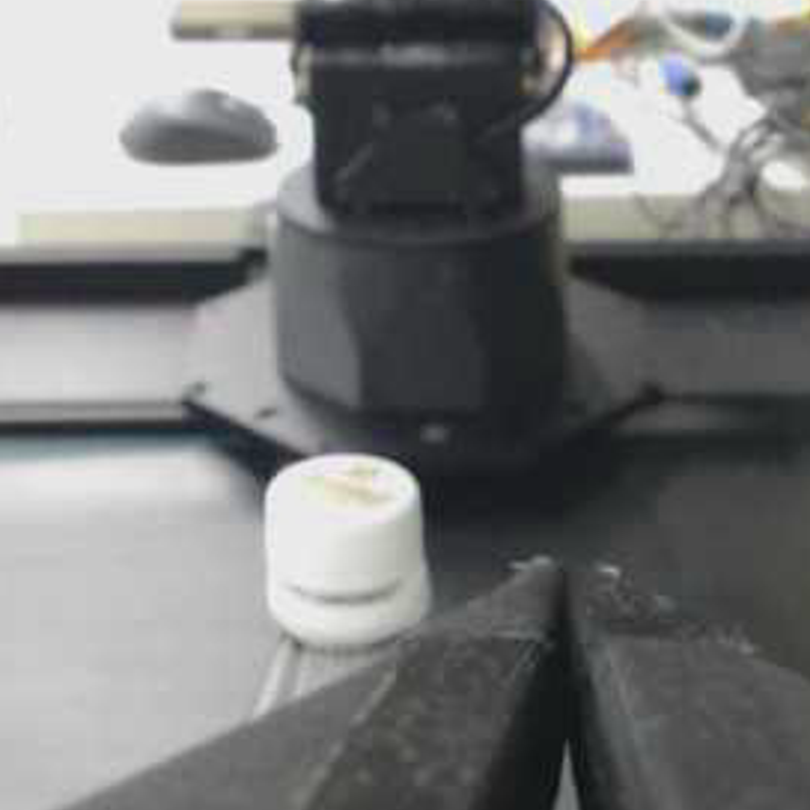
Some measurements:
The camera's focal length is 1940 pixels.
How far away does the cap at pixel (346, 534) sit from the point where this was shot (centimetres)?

Somewhere near 37.8 centimetres.

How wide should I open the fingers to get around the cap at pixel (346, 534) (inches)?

1.3 inches, roughly.

